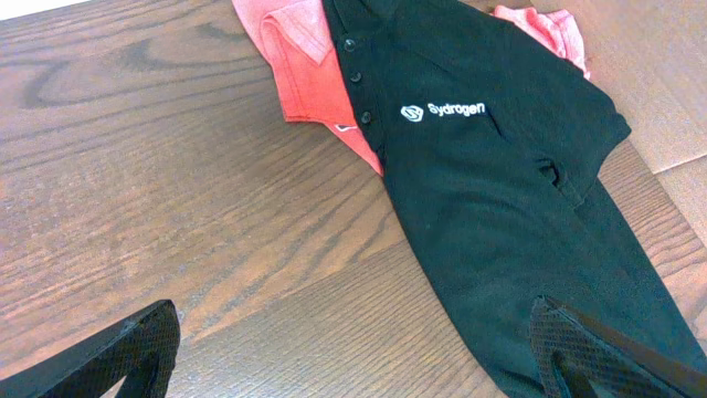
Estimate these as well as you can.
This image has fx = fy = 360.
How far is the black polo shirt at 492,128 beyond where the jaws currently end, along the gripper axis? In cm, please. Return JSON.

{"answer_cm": 28.1}

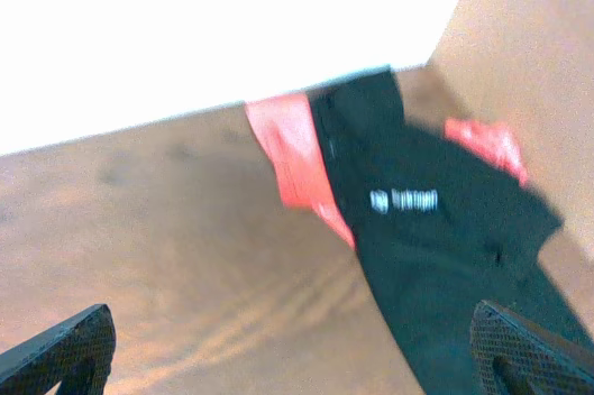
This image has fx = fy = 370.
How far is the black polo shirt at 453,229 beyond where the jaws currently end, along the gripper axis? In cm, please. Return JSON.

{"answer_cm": 32.2}

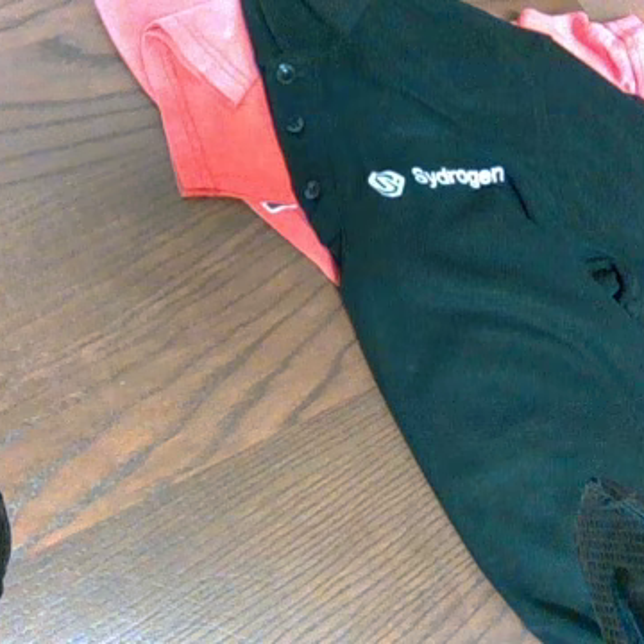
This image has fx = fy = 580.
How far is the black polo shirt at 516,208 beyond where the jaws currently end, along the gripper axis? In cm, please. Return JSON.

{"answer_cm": 28.1}

